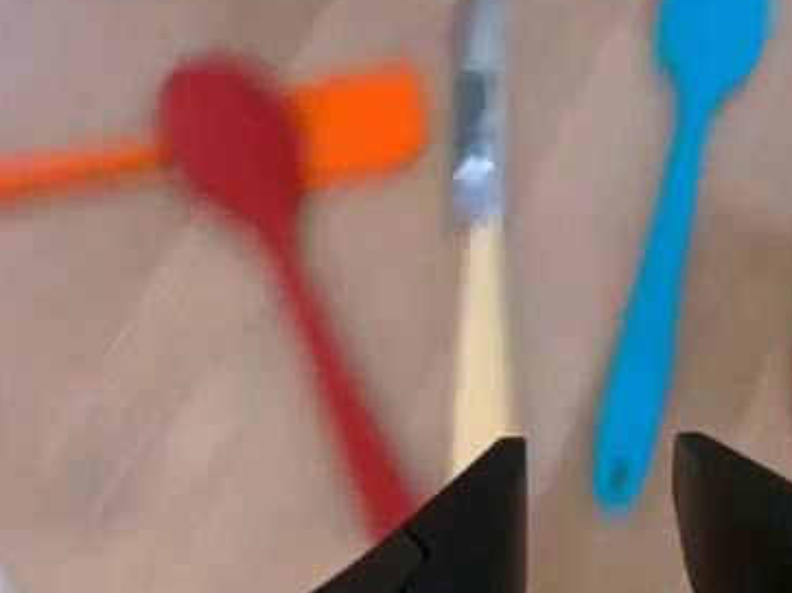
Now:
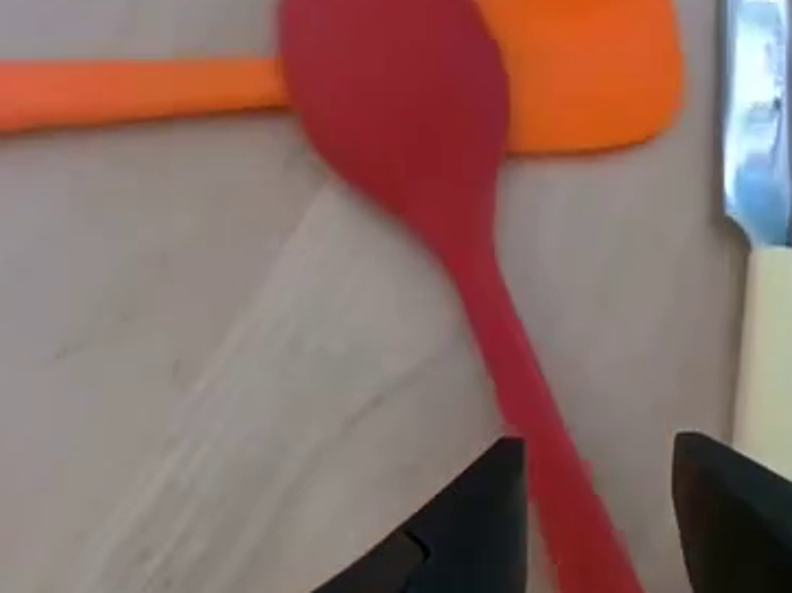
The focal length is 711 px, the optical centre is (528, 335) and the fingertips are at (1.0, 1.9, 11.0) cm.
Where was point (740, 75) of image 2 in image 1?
[466, 119]
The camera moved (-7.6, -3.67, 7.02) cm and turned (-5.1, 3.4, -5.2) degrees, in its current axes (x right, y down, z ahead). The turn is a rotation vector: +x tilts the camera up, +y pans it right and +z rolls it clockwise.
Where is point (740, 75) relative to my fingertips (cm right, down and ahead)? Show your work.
In image 1: (466, 119)
Lens distortion: small
Corrected for the turn = (466, 119) rotated by (5.1, -3.4, 5.2) degrees = (444, 39)
Shift in x = 444 - 740 = -296 px
Pixels from centre = 444 - 528 = -84 px
Depth = (focal length * move right - pixels from centre * move ahead) / shift = (711 * (-7.6) - (-84) * 7.02) / (-296) = (-5403.6 - (-589.68)) / (-296) = -4813.92 / (-296) = 16.3 cm
Right of the camera = (x - centre x) * depth / focal length = (740 - 528) * 16.3 / 711 = 4.9 cm
Down from the camera = (y - centre y) * depth / focal length = (75 - 335) * 16.3 / 711 = -6.0 cm
From the fingertips = (right, down, depth) - fingertips = (4.9, -6.0, 16.3) - (1.0, 1.9, 11.0) = (3.9, -7.9, 5.3) cm
Between the fingers? no
